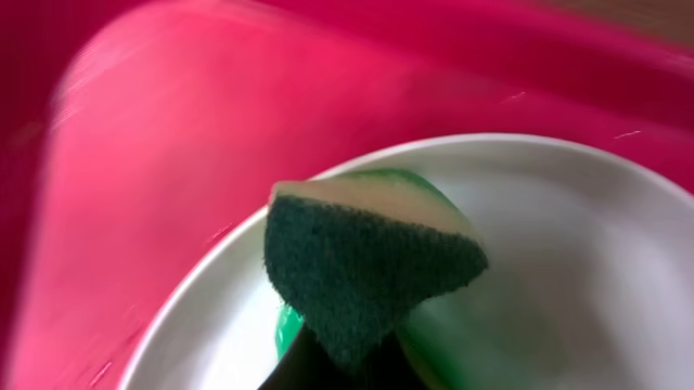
The camera's distance to the surface at 297,259 comes out to 66 mm.
The surface at 495,333 is at a depth of 105 mm.
From the viewpoint of this photo, the surface at 637,160 is 110 mm away.
Out of the surface at 368,246 and the surface at 56,283, closest to the camera is the surface at 368,246.
Judging by eye, the surface at 501,199 is 98 mm from the camera.
Seen from the camera, the surface at 536,319 lies at a depth of 106 mm.
Measured point to point, the surface at 297,259 and the surface at 637,160 are 112 mm apart.
The surface at 536,319 and the surface at 56,283 are 137 mm apart.
